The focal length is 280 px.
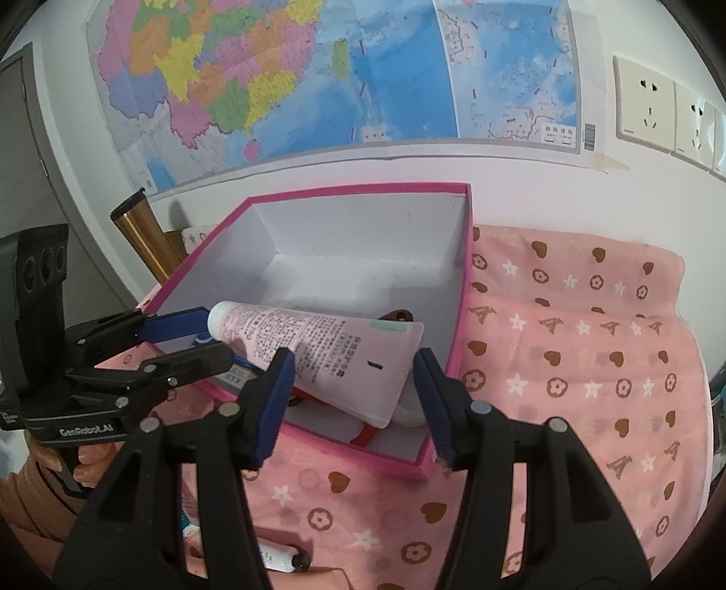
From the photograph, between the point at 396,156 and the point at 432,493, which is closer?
the point at 432,493

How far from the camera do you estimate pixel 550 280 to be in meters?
0.256

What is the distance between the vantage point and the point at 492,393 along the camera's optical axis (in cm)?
20.0

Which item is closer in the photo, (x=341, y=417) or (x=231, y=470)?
(x=231, y=470)

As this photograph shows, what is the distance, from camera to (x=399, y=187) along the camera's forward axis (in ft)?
0.881

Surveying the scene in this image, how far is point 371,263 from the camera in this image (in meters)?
0.352

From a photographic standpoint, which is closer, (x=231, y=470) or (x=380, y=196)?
(x=231, y=470)

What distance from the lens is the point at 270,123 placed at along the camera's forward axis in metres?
0.303

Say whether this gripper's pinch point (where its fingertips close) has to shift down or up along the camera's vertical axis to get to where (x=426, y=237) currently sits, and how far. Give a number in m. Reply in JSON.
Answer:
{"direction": "up", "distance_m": 0.089}

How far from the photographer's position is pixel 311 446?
0.207m

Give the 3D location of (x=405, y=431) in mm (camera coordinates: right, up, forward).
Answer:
(42, -116, 195)

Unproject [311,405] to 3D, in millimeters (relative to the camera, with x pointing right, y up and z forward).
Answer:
(-36, -108, 234)

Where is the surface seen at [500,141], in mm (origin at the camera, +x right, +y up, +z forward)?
(145, 140, 219)

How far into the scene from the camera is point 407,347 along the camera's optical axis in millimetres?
116

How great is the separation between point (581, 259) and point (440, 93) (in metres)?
0.228

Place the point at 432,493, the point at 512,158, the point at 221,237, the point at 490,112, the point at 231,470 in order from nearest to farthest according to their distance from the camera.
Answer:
the point at 231,470 → the point at 432,493 → the point at 490,112 → the point at 512,158 → the point at 221,237

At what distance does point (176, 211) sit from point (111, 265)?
958mm

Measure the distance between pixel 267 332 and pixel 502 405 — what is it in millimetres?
189

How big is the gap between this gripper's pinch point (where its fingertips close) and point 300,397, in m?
0.136

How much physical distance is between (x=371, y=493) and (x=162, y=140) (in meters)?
0.617

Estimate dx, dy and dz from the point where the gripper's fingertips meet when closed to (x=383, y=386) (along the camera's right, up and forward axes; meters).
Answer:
(0.012, -0.005, -0.023)

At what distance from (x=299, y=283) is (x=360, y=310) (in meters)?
0.102

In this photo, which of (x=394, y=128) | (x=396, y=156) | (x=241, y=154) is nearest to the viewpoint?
(x=394, y=128)

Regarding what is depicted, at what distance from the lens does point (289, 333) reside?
0.440 ft

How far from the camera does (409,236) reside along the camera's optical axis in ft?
1.014

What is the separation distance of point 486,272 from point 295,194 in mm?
243

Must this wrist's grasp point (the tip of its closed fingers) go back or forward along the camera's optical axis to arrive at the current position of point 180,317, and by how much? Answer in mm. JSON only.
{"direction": "forward", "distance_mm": 42}
